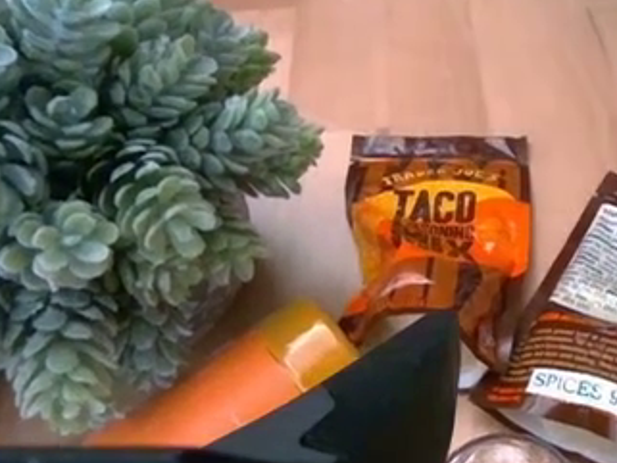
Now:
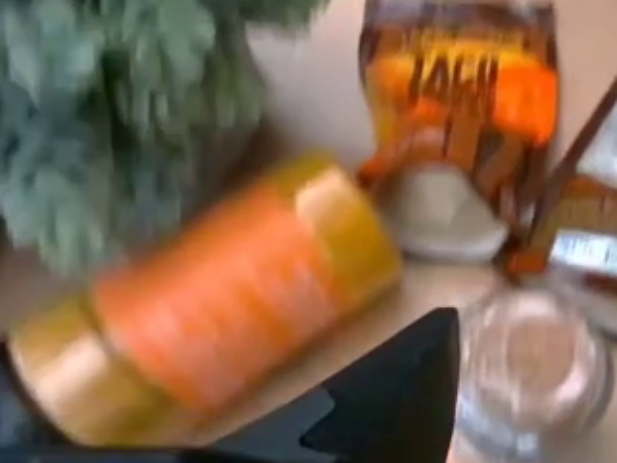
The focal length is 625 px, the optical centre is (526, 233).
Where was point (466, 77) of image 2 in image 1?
[445, 212]
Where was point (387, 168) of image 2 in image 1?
[371, 308]
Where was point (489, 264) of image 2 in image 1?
[468, 399]
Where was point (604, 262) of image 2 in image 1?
[578, 394]
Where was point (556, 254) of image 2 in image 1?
[532, 389]
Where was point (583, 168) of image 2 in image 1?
[556, 300]
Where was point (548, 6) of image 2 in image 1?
[521, 138]
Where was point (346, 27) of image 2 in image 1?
[335, 167]
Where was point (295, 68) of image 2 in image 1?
[286, 214]
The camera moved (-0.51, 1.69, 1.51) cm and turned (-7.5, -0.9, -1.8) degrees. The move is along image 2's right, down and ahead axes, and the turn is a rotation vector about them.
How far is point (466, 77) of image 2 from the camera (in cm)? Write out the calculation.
Match in image 1: (445, 212)
Lens distortion: small
With the camera's turn undone = (445, 212) rotated by (7.5, 0.9, 1.8) degrees = (456, 127)
Parallax in y = 127 - 77 = 50 px
Pixels from centre = 127 - 233 = -106 px
Depth = (focal length × move down - pixels from centre × move ahead) / parallax = (625 × 1.69 - (-106) × 1.51) / 50 = (1056.25 - (-160.06)) / 50 = 1216.31 / 50 = 24.3 cm
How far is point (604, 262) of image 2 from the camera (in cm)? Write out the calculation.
Match in image 1: (578, 394)
Lens distortion: small
With the camera's turn undone = (578, 394) rotated by (7.5, 0.9, 1.8) degrees = (583, 311)
Parallax in y = 311 - 262 = 49 px
Pixels from centre = 311 - 233 = 78 px
Depth = (focal length × move down - pixels from centre × move ahead) / parallax = (625 × 1.69 - 78 × 1.51) / 49 = (1056.25 - 117.78) / 49 = 938.47 / 49 = 19.2 cm
